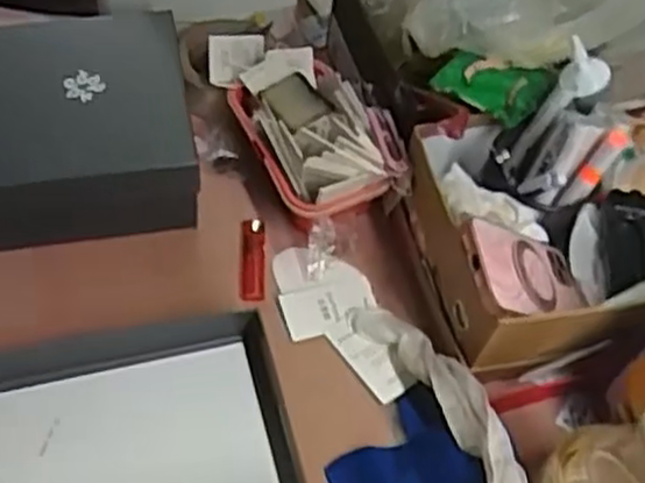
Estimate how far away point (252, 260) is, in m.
0.731
